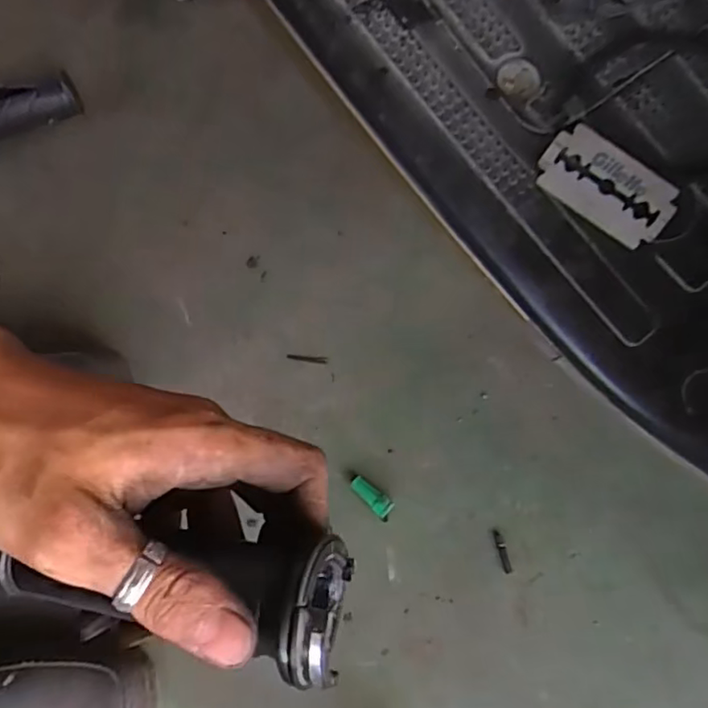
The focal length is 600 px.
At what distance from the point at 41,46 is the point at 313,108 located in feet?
0.98

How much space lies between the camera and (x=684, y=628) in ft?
1.34

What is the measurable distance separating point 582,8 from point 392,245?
1.052 ft

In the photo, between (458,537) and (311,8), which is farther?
(458,537)

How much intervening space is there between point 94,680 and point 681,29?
1.467 feet

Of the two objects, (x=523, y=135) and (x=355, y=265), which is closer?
(x=523, y=135)

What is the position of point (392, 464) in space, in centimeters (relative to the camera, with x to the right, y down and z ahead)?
(2.8, 8.2, 44.3)

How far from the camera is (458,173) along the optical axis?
0.622 feet

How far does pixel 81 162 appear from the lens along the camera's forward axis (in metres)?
0.52

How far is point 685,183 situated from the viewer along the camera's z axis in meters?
0.19

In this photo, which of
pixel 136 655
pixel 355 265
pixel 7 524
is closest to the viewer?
pixel 7 524

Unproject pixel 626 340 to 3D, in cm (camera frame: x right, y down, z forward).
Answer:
(8.3, -0.4, 18.3)

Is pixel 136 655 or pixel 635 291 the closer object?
pixel 635 291

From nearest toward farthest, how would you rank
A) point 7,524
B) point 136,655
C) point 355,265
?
point 7,524
point 136,655
point 355,265

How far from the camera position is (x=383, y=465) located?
0.44m

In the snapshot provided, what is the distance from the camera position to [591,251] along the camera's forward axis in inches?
7.30

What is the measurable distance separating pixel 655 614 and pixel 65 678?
39.0 centimetres

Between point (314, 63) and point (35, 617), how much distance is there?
1.316ft

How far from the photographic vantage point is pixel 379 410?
457 millimetres

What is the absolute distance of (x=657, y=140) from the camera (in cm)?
19.2

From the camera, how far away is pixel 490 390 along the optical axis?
0.46 m

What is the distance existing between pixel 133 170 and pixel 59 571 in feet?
1.42

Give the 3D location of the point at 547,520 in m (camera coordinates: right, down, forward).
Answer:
(0.139, 0.120, 0.431)
